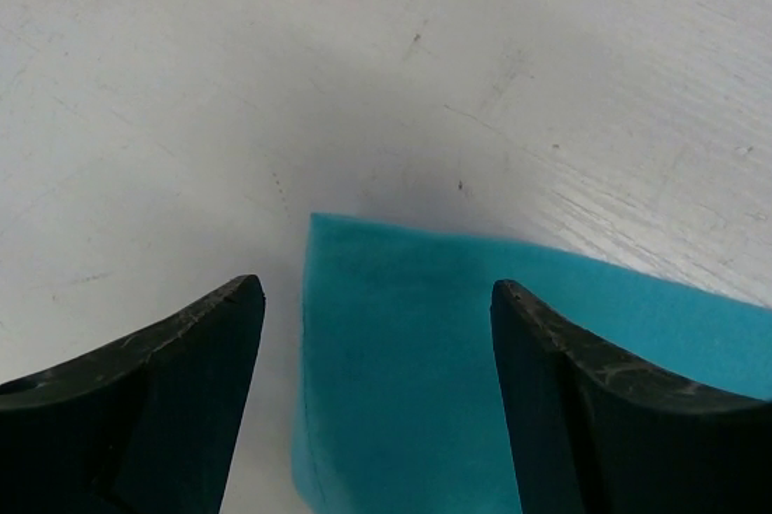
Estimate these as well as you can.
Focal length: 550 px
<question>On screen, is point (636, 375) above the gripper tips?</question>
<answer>No.</answer>
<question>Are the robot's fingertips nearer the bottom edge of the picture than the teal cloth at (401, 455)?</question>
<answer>No.</answer>
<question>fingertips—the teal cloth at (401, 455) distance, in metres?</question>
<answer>Approximately 0.06 metres.</answer>
